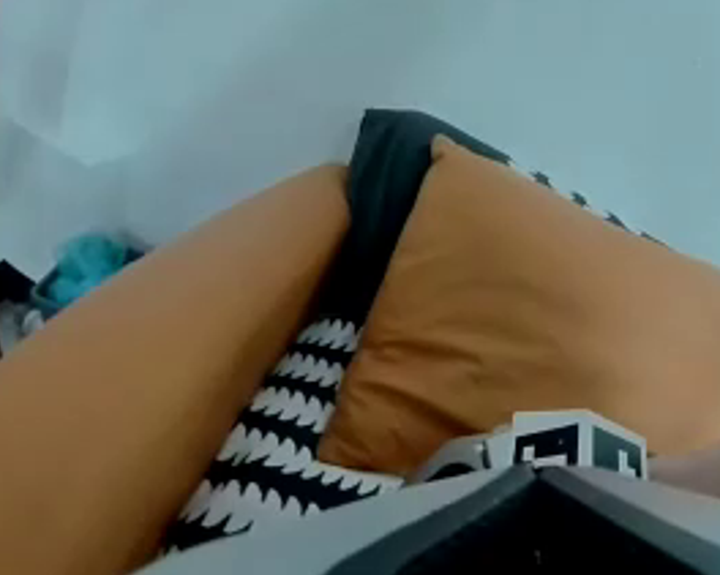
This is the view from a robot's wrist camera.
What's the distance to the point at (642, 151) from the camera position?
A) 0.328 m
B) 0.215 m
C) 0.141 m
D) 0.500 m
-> D
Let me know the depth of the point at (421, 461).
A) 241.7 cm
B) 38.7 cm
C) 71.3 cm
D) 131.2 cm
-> B
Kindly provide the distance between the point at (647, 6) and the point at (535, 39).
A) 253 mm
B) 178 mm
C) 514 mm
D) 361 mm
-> B
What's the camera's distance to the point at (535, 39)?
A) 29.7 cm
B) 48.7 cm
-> B
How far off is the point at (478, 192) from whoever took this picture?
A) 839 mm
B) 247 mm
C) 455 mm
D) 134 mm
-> C
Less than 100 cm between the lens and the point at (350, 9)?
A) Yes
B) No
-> A
